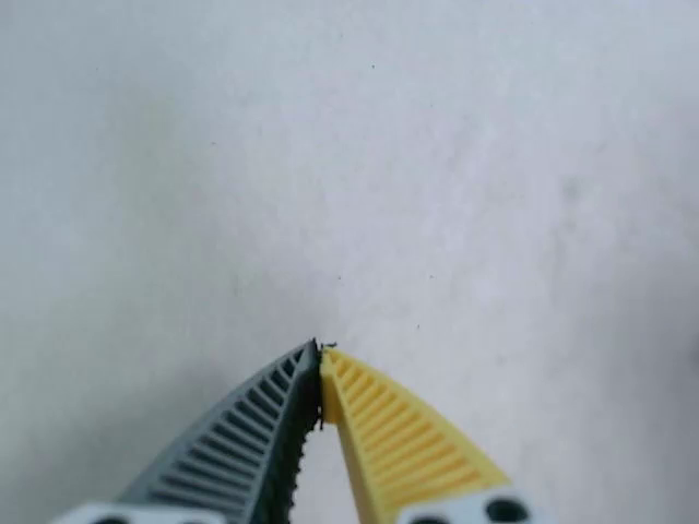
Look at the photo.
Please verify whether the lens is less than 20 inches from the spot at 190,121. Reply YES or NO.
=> YES
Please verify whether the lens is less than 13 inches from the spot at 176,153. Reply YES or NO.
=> YES
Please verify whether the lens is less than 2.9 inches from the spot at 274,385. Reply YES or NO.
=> NO
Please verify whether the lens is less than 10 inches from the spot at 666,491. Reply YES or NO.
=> YES
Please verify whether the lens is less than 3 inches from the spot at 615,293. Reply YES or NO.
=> NO
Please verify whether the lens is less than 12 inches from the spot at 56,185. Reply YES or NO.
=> YES
